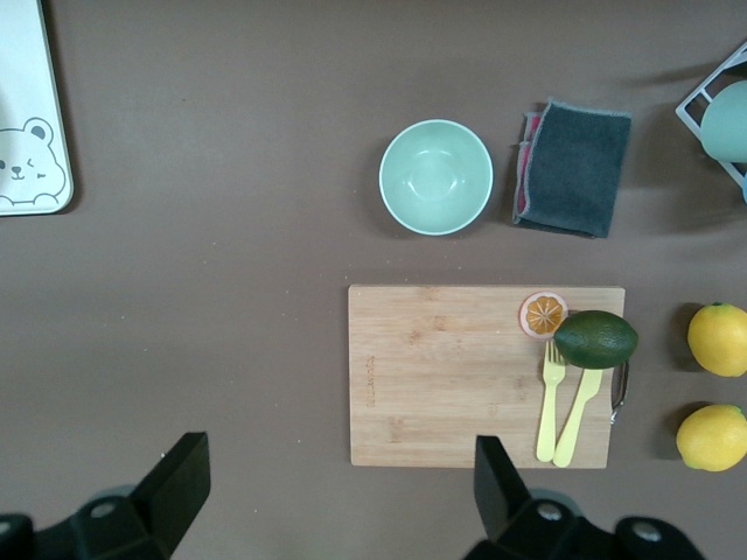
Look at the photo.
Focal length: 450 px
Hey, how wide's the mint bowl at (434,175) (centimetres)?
Roughly 12.0 centimetres.
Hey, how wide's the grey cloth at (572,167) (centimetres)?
Roughly 11.9 centimetres.
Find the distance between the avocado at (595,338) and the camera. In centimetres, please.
48.4 centimetres or so.
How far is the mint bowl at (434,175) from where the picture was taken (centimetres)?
Its depth is about 51.7 centimetres.
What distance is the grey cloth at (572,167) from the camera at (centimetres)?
Maybe 50.3 centimetres.
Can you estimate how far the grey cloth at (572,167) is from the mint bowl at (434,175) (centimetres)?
Best guess: 15.4 centimetres.
